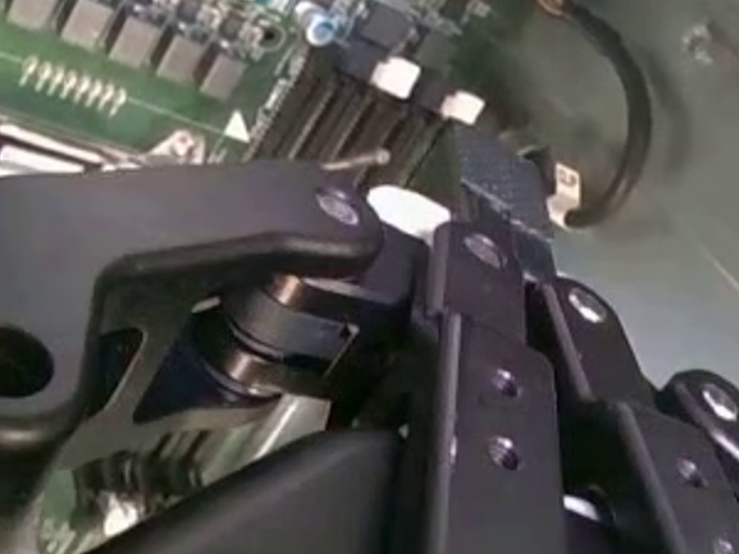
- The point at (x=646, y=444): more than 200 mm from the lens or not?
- No
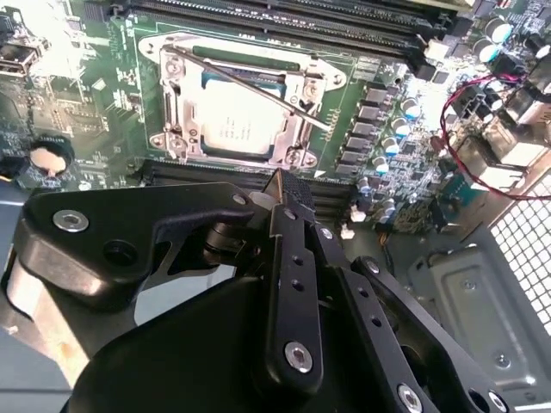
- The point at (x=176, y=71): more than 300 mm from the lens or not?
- No
